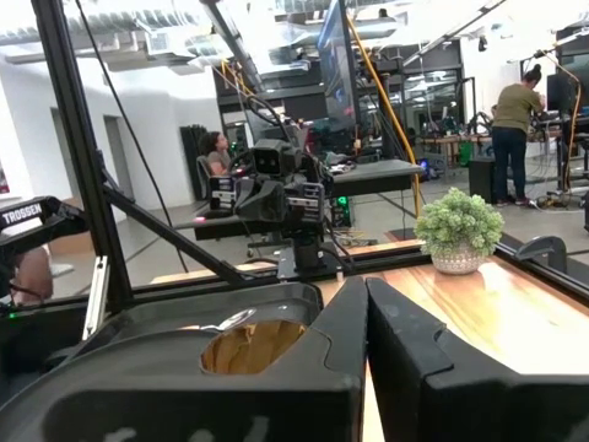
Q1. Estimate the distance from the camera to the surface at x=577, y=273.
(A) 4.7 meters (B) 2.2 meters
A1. (B) 2.2 meters

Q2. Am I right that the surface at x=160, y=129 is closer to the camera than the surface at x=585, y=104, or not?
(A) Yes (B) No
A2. (B) No

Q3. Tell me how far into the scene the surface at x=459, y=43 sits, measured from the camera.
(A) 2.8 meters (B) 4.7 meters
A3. (B) 4.7 meters

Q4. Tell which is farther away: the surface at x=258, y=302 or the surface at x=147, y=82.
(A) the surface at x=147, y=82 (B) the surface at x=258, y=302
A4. (A) the surface at x=147, y=82

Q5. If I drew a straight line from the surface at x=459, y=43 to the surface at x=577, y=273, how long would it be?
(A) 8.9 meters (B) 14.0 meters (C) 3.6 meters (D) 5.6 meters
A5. (C) 3.6 meters

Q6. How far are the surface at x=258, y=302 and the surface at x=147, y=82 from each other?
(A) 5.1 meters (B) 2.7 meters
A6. (A) 5.1 meters

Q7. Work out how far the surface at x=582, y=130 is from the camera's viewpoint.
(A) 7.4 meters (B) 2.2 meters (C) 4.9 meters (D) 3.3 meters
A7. (D) 3.3 meters

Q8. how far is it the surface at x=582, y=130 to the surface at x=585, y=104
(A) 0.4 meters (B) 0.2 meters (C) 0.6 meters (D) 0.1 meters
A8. (B) 0.2 meters

